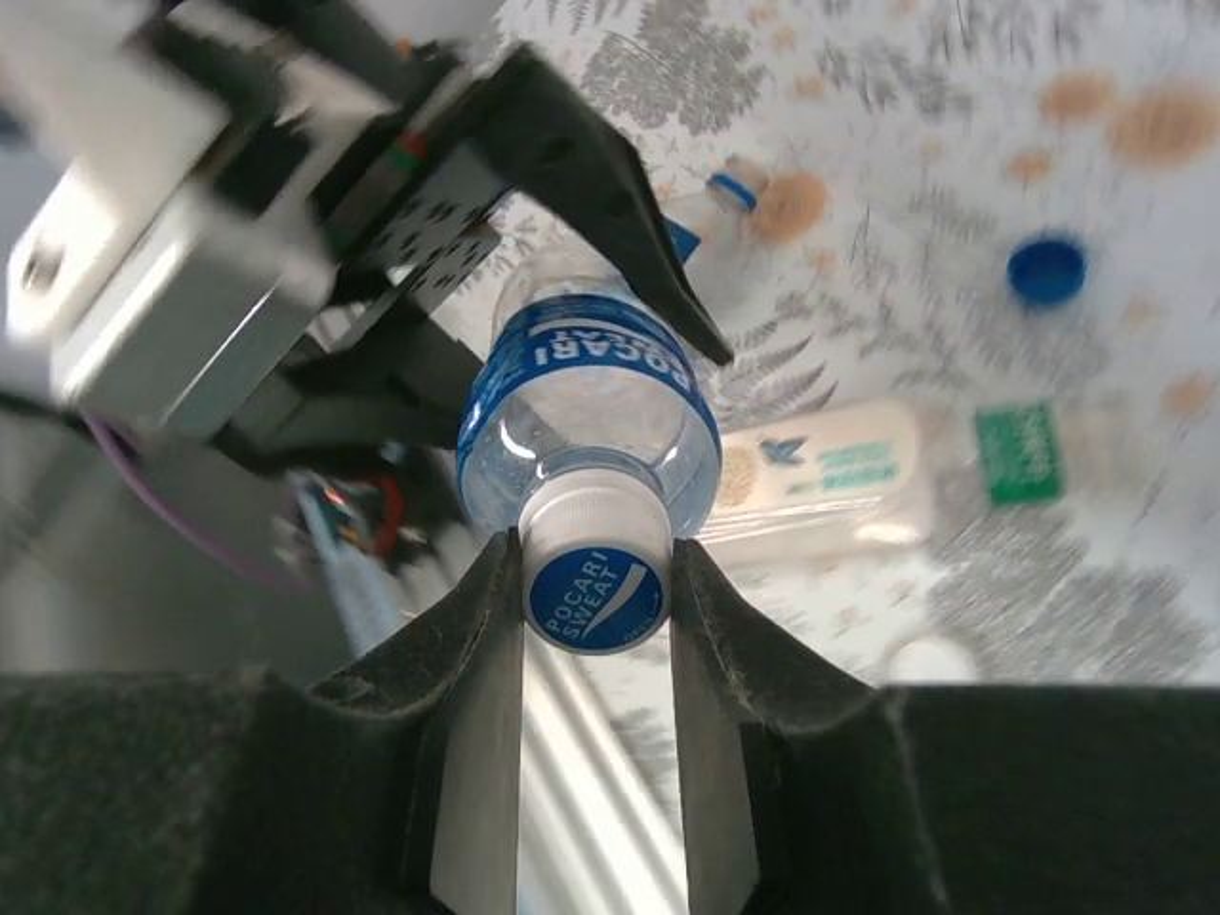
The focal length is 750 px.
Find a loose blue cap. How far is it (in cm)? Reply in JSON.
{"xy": [1047, 267], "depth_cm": 33.1}
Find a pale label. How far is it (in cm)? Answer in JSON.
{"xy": [839, 479], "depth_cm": 30.0}
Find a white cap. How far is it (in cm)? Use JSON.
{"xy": [595, 569], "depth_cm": 13.3}
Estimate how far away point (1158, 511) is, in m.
0.291
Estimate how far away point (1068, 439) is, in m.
0.278
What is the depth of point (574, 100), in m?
0.151
